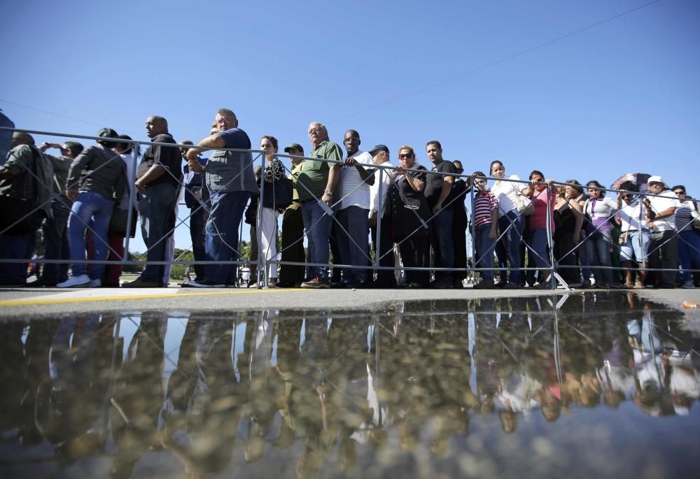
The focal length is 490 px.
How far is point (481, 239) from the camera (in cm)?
607.9
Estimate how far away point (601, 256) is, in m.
6.878
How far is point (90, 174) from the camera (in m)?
4.716
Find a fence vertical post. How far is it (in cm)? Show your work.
Position in the image: (260, 233)
Edges: (261, 153), (262, 287)
Span in the image = sqrt((262 - 261)**2 + (287 - 153)**2) = 134 px
Physical span ~ 134.3 cm
Depth = focal length * physical span / span in the image = 490 * 134.3 / 134 = 491.1 cm
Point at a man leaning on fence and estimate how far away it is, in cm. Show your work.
Position in the image: (225, 196)
Edges: (219, 286), (229, 110)
Span in the image = sqrt((229 - 219)**2 + (286 - 110)**2) = 176 px
Physical span ~ 174.7 cm
Depth = focal length * physical span / span in the image = 490 * 174.7 / 176 = 486.4 cm
